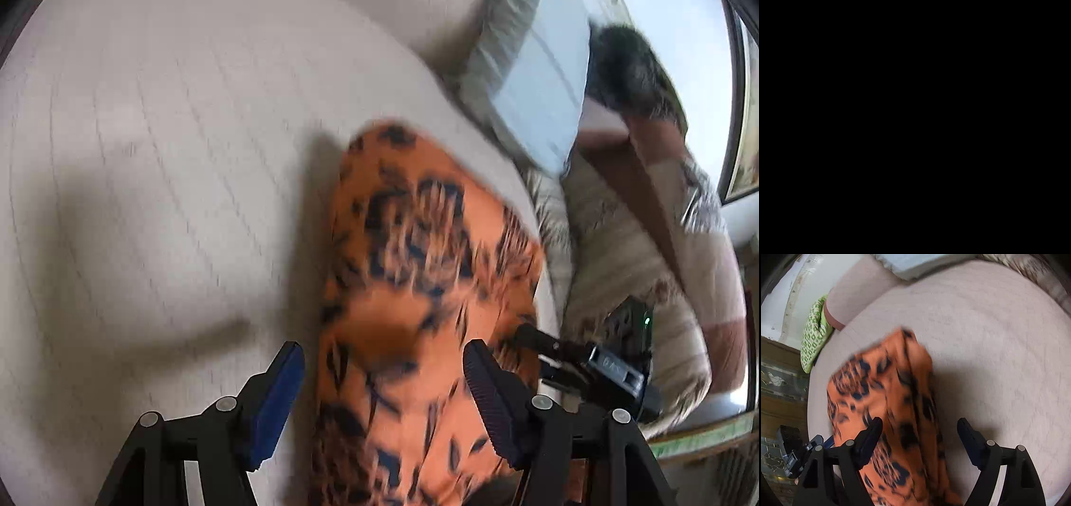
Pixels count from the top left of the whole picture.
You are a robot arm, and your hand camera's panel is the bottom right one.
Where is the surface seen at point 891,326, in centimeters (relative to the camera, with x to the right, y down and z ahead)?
(-5.7, -12.9, 23.5)

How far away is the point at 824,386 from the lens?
0.394 metres

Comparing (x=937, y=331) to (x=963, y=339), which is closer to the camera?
(x=963, y=339)

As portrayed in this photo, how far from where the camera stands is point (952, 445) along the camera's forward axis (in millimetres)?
119

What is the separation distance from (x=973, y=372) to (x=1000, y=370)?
0.034 meters

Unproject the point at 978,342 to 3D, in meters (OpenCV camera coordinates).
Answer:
(0.077, -0.054, 0.130)

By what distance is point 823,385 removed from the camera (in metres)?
0.415

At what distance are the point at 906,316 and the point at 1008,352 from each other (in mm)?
202

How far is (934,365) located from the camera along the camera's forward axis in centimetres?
15.7

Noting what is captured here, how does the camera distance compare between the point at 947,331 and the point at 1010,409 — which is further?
the point at 947,331

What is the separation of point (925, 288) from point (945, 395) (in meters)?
0.250

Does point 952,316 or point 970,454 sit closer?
point 970,454

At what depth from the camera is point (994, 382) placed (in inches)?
4.36

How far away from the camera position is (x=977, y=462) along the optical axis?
0.063m

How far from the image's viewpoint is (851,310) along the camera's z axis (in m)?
0.403

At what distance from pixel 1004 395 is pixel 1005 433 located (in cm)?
4.0

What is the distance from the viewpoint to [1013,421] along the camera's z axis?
8.9 cm
